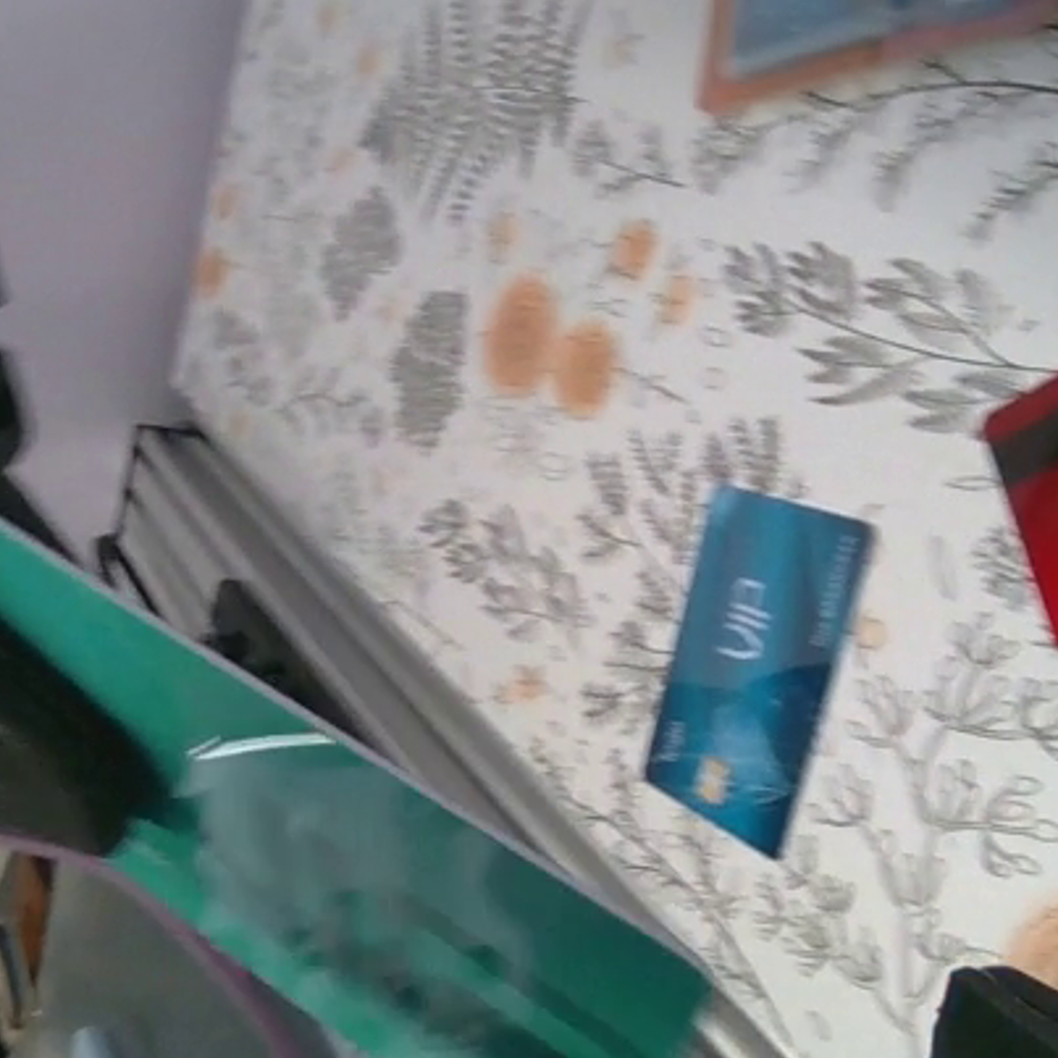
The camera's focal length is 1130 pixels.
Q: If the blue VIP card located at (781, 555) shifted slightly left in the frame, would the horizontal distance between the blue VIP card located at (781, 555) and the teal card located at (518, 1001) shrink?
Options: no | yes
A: yes
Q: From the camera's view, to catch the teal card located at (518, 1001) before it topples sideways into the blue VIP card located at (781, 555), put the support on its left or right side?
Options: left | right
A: right
